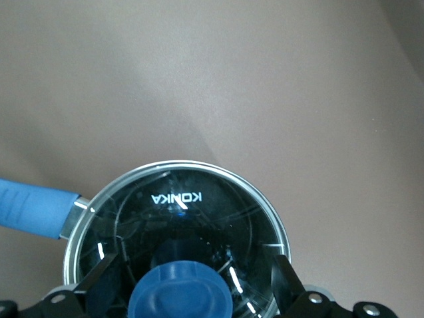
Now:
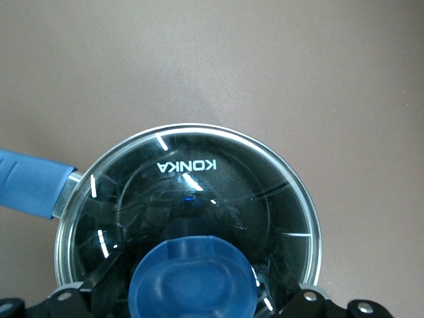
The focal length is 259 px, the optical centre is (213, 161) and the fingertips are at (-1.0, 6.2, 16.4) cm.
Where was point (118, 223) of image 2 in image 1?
[119, 235]
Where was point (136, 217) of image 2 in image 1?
[135, 231]
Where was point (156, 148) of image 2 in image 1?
[150, 182]
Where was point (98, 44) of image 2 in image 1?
[97, 75]
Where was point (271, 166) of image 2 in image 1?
[248, 195]
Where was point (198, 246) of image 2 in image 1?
[184, 269]
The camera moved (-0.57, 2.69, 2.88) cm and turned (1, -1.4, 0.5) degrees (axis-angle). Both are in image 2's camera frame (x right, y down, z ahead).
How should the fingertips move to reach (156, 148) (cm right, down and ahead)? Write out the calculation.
In image 1: (150, 182)
Lens distortion: small
With the camera's turn undone = (150, 182) rotated by (-1, 1.4, -0.5) degrees = (157, 187)
Shift in y = 187 − 148 = 39 px
Pixels from centre = 187 − 161 = 26 px
Depth = (focal length × move down − pixels from centre × move ahead) ÷ shift = (259 × 2.69 − 26 × 2.88) ÷ 39 = (696.71 − 74.88) ÷ 39 = 621.83 ÷ 39 = 15.9 cm
Right of the camera = (x − centre x) × depth ÷ focal length = (156 − 213) × 15.9 ÷ 259 = -3.5 cm
Down from the camera = (y − centre y) × depth ÷ focal length = (148 − 161) × 15.9 ÷ 259 = -0.8 cm
Offset = (right, down, depth) − fingertips = (-3.5, -0.8, 15.9) − (-1.0, 6.2, 16.4) = (-2.5, -7.0, -0.5) cm
Between the fingers? no
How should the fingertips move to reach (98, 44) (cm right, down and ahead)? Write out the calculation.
In image 1: (97, 75)
Lens distortion: small
With the camera's turn undone = (97, 75) rotated by (-1, 1.4, -0.5) degrees = (104, 82)
Shift in y = 82 − 44 = 38 px
Pixels from centre = 82 − 161 = -79 px
Depth = (focal length × move down − pixels from centre × move ahead) ÷ shift = (259 × 2.69 − (-79) × 2.88) ÷ 38 = (696.71 − (-227.52)) ÷ 38 = 924.23 ÷ 38 = 24.3 cm
Right of the camera ≈ -11.0 cm
Down from the camera ≈ -11.2 cm
Offset = (right, down, depth) − fingertips = (-11.0, -11.2, 24.3) − (-1.0, 6.2, 16.4) = (-10.0, -17.4, 7.9) cm
Between the fingers? no
